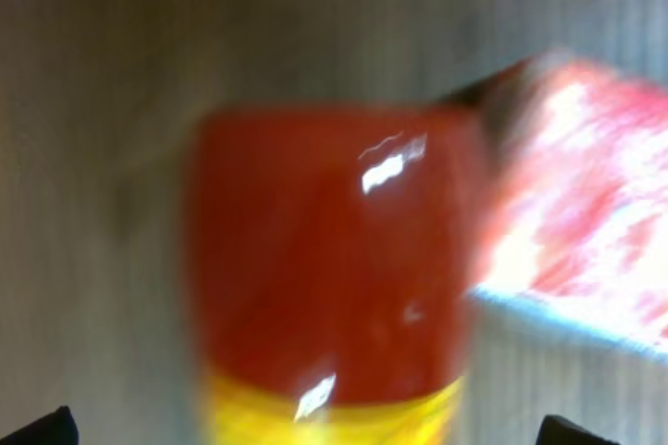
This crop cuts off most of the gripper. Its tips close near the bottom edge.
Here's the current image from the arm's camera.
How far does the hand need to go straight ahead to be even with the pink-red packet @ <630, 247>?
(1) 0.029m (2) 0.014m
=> 1
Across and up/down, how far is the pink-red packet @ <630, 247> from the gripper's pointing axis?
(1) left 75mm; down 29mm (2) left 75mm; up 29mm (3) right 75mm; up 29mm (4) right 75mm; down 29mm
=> 3
